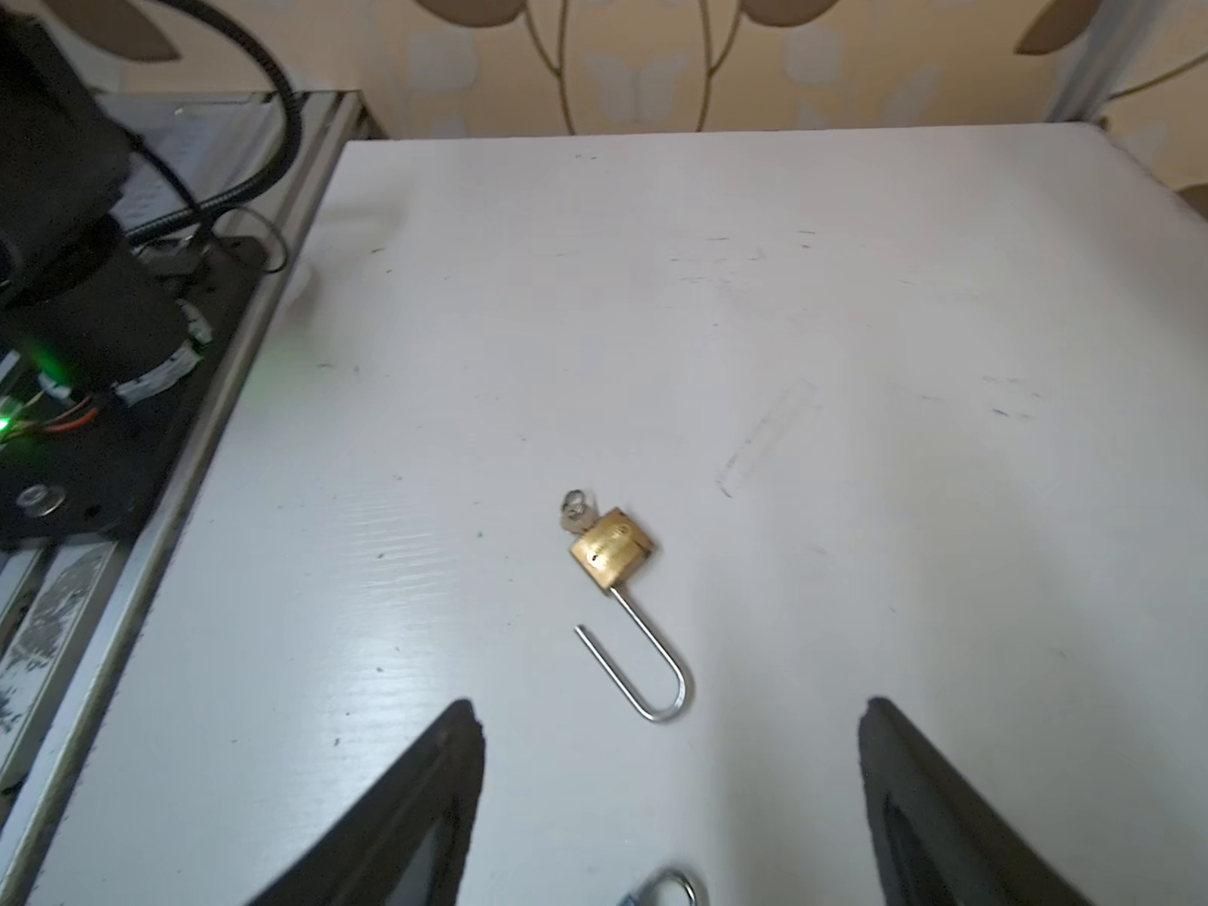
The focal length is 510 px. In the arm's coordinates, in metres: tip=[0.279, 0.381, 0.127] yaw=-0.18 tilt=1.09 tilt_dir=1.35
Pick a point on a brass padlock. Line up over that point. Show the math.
Brass padlock: pixel (610, 550)
Where the gripper would land: (640, 781)
Offset right in the picture ~ -0.016 m
Offset up in the picture ~ 0.082 m
Picture right, in the arm's axes = (cos(yaw), sin(yaw)) = (cos(-0.18), sin(-0.18)) = (0.984, -0.179)
Picture up, in the arm's axes = (-sin(yaw), cos(yaw)) = (0.179, 0.984)
Move = offset right * picture right + offset up * picture up = -0.016 * (0.984, -0.179) + 0.082 * (0.179, 0.984) = (-0.001, 0.084) m
Goal = tip + move = (0.279, 0.381) + (-0.001, 0.084) = (0.278, 0.465) m
Distance to move = sqrt((-0.001)**2 + 0.084**2) = 0.084 m
Lined up to begin with (within 0.02 m)? 0.084 >= 0.02, so no
